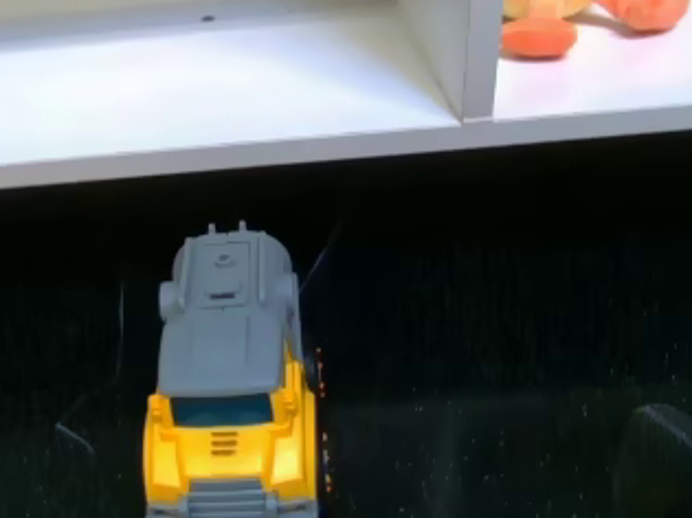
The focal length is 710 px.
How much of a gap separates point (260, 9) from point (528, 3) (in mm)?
156

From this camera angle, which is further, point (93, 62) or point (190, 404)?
point (93, 62)

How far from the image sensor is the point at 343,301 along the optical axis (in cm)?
34.8

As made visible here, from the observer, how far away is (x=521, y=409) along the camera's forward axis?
0.297 meters

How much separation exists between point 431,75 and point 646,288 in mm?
140

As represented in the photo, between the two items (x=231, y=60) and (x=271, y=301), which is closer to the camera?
(x=271, y=301)

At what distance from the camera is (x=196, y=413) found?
0.222 meters

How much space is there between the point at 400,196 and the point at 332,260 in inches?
2.78

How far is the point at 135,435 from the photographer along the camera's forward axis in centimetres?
28.4

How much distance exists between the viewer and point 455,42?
0.296 metres

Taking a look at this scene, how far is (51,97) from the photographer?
1.083ft

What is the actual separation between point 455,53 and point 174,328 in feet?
0.527

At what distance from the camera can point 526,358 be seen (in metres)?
0.319

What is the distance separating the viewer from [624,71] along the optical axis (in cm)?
33.1

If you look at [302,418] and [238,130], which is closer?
[302,418]

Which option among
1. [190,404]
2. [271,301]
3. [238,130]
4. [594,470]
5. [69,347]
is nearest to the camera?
[190,404]

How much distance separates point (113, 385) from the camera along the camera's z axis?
30.5 cm

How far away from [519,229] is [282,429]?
211mm

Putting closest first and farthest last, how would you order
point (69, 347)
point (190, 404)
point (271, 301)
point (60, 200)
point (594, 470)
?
point (190, 404)
point (271, 301)
point (594, 470)
point (69, 347)
point (60, 200)

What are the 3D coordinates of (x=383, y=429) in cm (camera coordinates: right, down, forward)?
(1.3, 6.7, 28.9)

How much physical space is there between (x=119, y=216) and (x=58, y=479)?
182mm

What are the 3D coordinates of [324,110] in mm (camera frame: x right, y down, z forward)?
(-10, -65, 312)

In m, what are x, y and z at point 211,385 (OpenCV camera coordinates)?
(-0.042, 0.039, 0.219)
